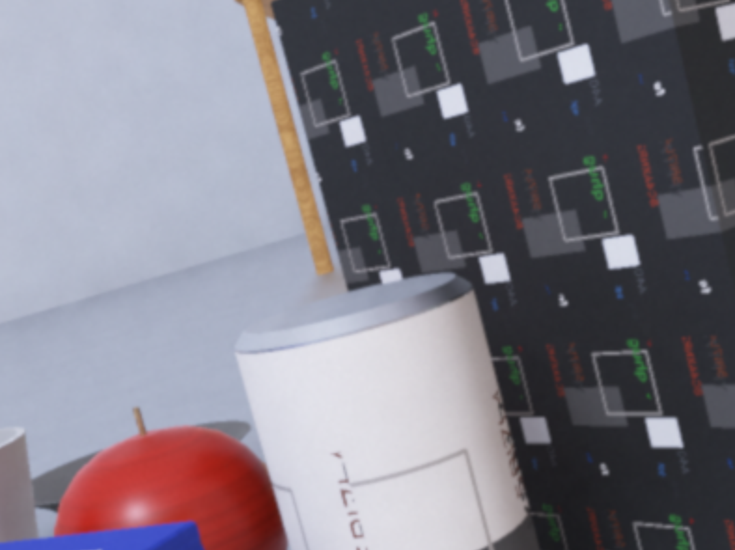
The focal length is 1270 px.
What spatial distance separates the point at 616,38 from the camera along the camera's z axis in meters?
0.366

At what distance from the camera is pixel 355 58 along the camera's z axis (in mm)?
462

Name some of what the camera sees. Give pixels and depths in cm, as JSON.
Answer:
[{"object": "box", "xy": [618, 196], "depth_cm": 38.1}, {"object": "can", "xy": [398, 481], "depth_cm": 35.2}]

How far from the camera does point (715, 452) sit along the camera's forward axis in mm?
376

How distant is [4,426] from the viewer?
1.184m

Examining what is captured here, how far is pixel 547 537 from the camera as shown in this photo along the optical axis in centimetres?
44.7

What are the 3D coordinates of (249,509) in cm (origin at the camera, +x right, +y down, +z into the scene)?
(-4.0, 8.0, 43.2)

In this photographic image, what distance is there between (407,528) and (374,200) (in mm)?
157

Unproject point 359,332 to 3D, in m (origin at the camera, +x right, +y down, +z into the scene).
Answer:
(-0.002, 0.016, 0.349)

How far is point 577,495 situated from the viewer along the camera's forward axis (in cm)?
42.9

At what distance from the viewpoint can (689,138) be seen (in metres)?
0.355

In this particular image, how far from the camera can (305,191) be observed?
6.450 ft
